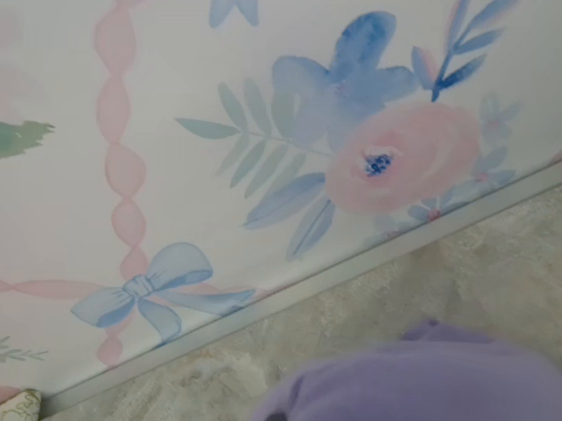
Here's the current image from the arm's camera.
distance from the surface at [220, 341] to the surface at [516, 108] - 350mm.
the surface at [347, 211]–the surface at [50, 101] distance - 265mm.
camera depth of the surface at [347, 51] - 328mm.
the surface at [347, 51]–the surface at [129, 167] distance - 185mm.
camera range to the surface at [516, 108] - 398mm.
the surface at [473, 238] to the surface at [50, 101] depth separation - 113mm.
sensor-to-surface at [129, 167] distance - 364mm.
